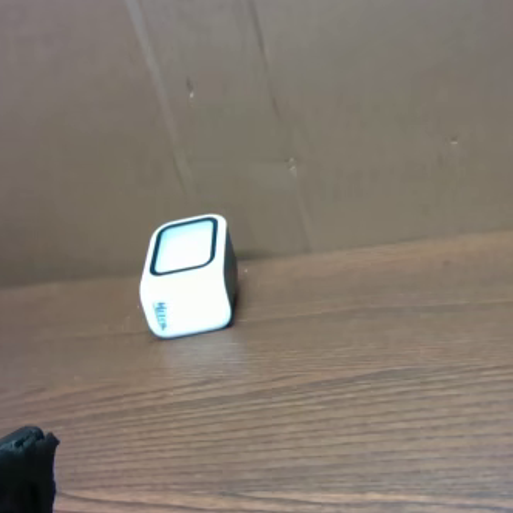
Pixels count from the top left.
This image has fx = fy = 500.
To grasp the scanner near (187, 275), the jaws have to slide left.
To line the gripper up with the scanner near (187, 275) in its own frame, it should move 133 millimetres left and 141 millimetres down.
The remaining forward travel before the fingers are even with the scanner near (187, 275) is 387 millimetres.
